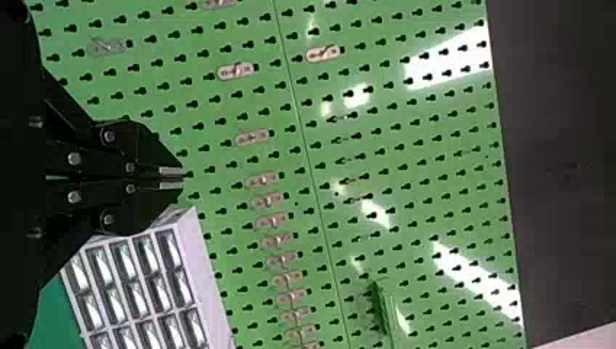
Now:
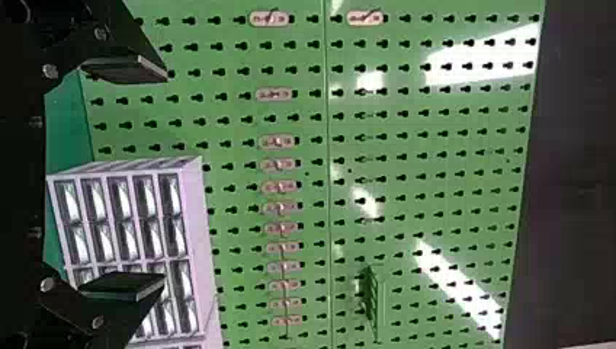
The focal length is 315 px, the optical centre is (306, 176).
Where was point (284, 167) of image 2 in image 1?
[273, 202]
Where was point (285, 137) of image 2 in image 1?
[270, 174]
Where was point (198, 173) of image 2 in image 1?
[194, 223]
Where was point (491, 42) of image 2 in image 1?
[445, 52]
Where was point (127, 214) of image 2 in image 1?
[132, 275]
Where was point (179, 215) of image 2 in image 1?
[180, 267]
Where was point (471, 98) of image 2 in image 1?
[438, 105]
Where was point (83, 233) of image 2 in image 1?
[94, 300]
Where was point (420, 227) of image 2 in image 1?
[415, 235]
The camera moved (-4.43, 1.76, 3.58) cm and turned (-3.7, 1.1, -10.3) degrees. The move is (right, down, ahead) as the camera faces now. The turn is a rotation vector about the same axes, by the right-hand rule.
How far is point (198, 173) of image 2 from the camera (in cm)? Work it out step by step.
In image 1: (194, 223)
Lens distortion: small
With the camera's turn undone = (194, 223) rotated by (3.7, -1.1, 10.3) degrees = (183, 181)
Parallax in x = 183 - 198 = -15 px
Pixels from centre = 183 - 306 = -123 px
Depth = (focal length * move right - pixels from centre * move ahead) / parallax = (315 * (-4.43) - (-123) * 3.58) / (-15) = (-1395.45 - (-440.34)) / (-15) = -955.11 / (-15) = 63.7 cm
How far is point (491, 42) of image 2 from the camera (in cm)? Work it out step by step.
In image 1: (445, 52)
Lens distortion: small
With the camera's turn undone = (445, 52) rotated by (3.7, -1.1, 10.3) degrees = (463, 56)
Parallax in x = 463 - 491 = -28 px
Pixels from centre = 463 - 306 = 157 px
Depth = (focal length * move right - pixels from centre * move ahead) / parallax = (315 * (-4.43) - 157 * 3.58) / (-28) = (-1395.45 - 562.06) / (-28) = -1957.51 / (-28) = 69.9 cm
